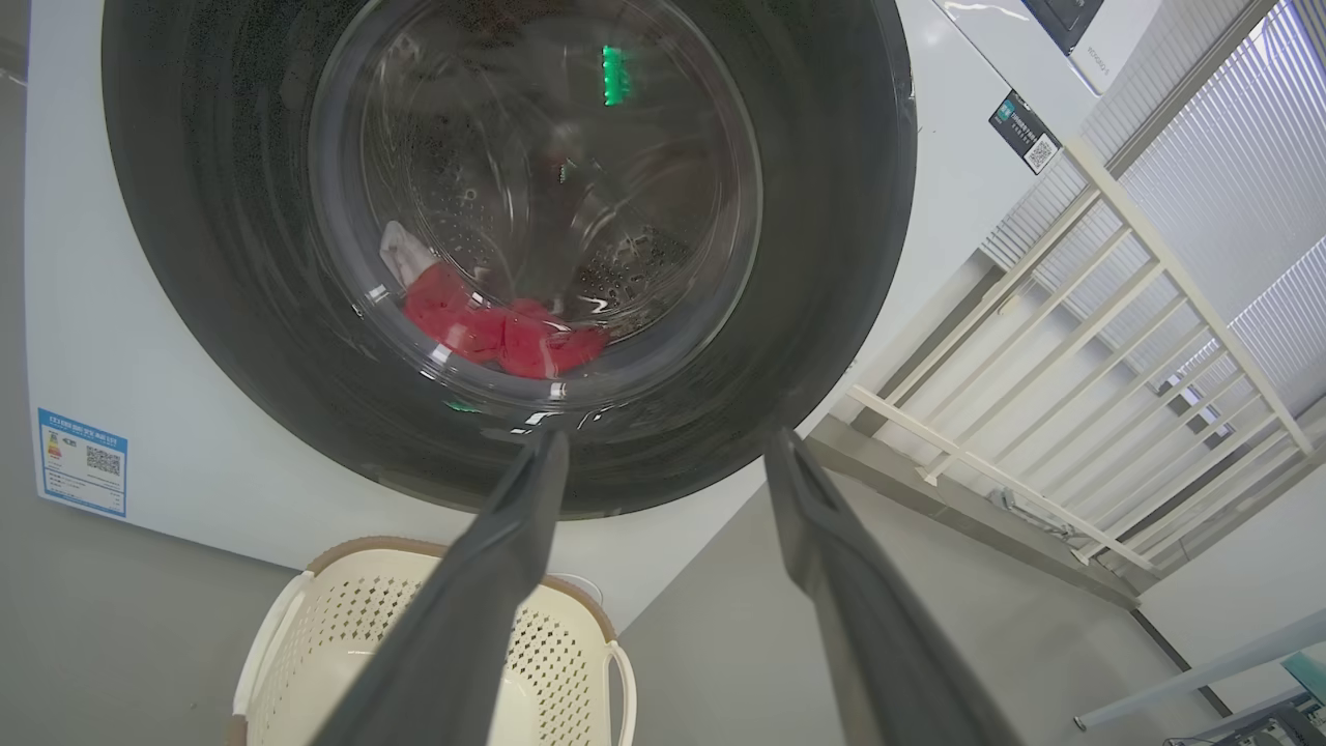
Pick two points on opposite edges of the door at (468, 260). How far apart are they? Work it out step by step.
Actual size ≈ 45.4 cm
Opposite edges: (148, 260), (898, 260)
Size in pixels = 898 − 148 = 750 px
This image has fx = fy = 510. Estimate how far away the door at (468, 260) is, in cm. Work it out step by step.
Depth = focal length × actual size ÷ size in pixels = 510 × 45.4 ÷ 750 = 30.9 cm
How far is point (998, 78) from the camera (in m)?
0.315
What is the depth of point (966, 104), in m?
0.321
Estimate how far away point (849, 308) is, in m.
0.343
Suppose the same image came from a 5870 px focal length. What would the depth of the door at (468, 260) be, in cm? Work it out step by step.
Depth = focal length × actual size ÷ size in pixels = 5870 × 45.4 ÷ 750 = 355.3 cm
